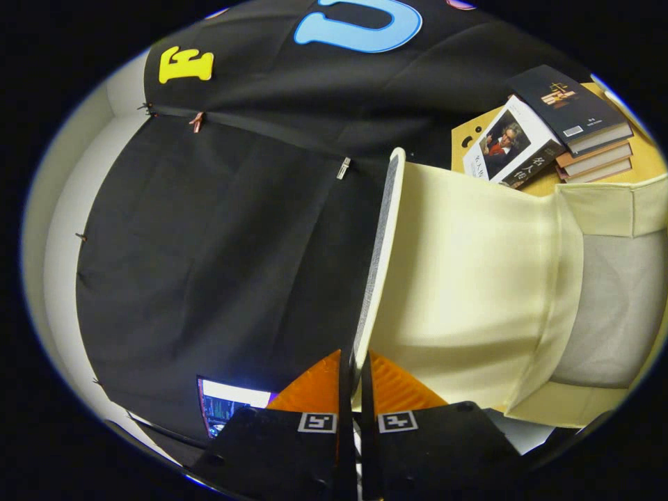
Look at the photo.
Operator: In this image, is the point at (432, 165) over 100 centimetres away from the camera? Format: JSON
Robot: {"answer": false}
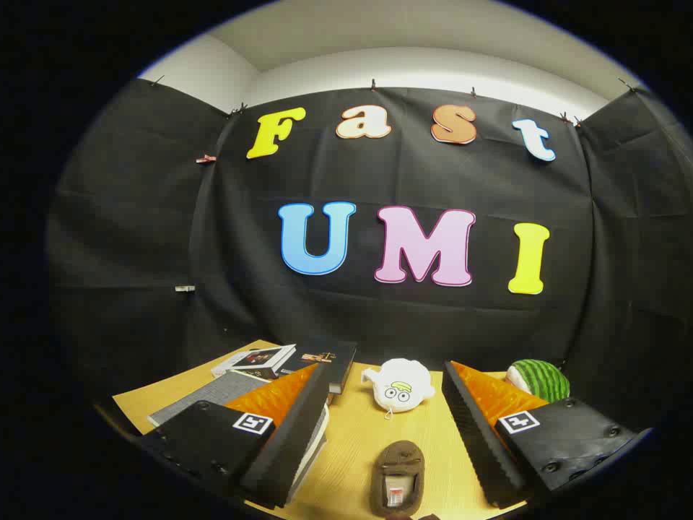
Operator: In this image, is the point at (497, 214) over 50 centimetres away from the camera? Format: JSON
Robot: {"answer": true}
